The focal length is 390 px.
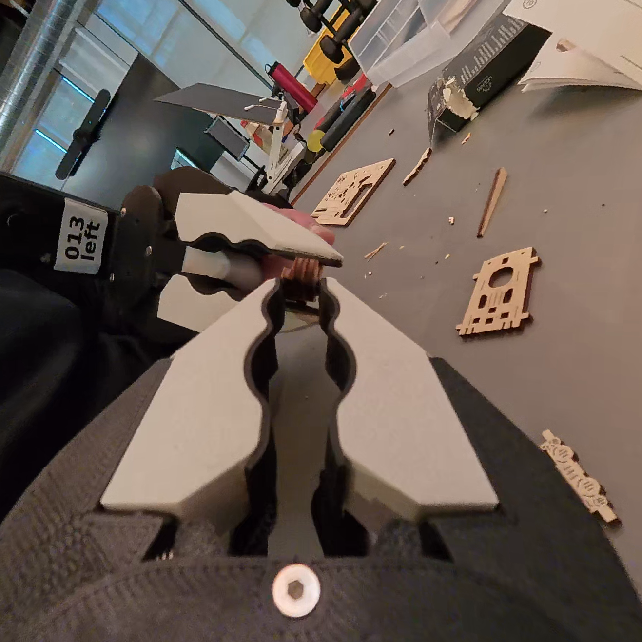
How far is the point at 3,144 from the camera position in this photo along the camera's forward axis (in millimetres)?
3807

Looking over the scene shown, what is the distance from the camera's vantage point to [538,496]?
6.7 cm

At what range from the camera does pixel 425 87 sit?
519 millimetres

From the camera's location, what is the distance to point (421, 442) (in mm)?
75

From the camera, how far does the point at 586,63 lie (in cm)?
22.7

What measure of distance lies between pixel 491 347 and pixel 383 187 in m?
0.284

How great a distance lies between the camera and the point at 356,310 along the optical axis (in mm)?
113

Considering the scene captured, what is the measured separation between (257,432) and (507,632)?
4.6cm

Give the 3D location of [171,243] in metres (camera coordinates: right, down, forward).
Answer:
(-0.082, -0.043, 0.212)

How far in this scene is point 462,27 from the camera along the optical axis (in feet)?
1.531

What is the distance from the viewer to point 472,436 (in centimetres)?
7.7

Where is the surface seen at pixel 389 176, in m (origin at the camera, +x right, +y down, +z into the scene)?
(0.073, -0.156, 0.427)

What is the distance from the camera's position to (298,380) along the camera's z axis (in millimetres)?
313

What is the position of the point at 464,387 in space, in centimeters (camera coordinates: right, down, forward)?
(3.1, 1.5, 8.9)
